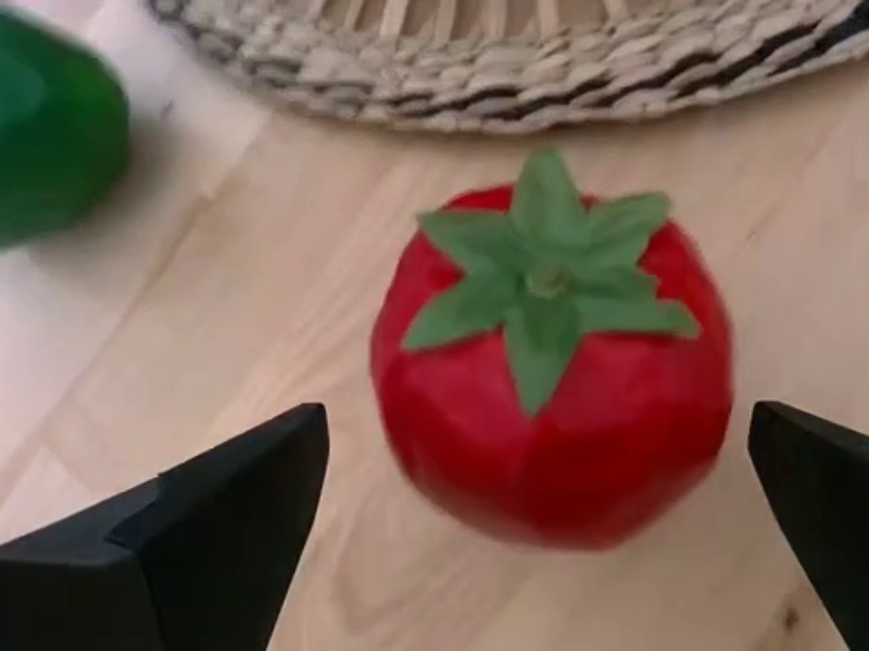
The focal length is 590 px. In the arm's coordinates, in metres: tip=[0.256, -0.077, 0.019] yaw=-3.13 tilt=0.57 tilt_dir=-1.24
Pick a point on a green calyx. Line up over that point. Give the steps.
Green calyx: at (549, 369)
Spot straight below the gripper: (533, 433)
Error right in the image ≈ 0.005 m
Error up in the image ≈ 0.008 m
Image right, in the arm's axes = (cos(yaw), sin(yaw)) = (cos(-3.13), sin(-3.13)) = (-1.000, -0.012)
Image up, in the arm's axes = (-sin(yaw), cos(yaw)) = (0.012, -1.000)
Move = error right × image right + error up × image up = 0.005 × (-1.000, -0.012) + 0.008 × (0.012, -1.000) = (-0.005, -0.008) m
Goal = tip + move = (0.256, -0.077) + (-0.005, -0.008) = (0.251, -0.085) m
Length of the move = √((-0.005)² + (-0.008)²) = 0.009 m
Lined up to begin with (within 0.02 m)? 0.009 < 0.02, so yes
